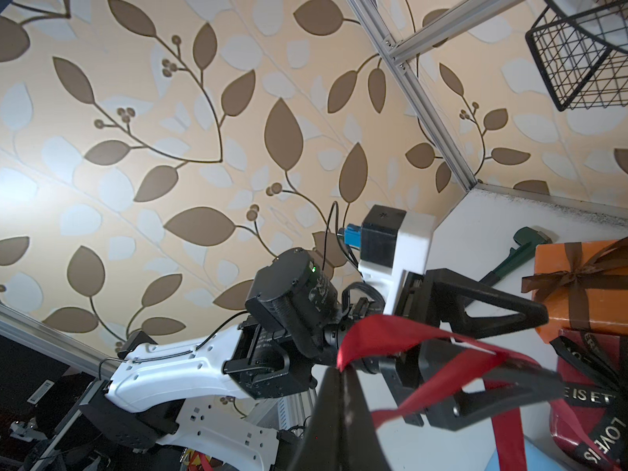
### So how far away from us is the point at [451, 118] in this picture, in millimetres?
657 millimetres.

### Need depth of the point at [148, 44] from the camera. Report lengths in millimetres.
586 millimetres.

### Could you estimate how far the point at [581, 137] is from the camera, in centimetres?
40.8 centimetres.

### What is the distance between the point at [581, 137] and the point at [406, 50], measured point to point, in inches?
15.2 inches.

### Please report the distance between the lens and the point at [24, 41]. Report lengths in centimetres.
55.4 centimetres.

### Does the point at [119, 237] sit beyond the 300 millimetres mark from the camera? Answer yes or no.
Yes.

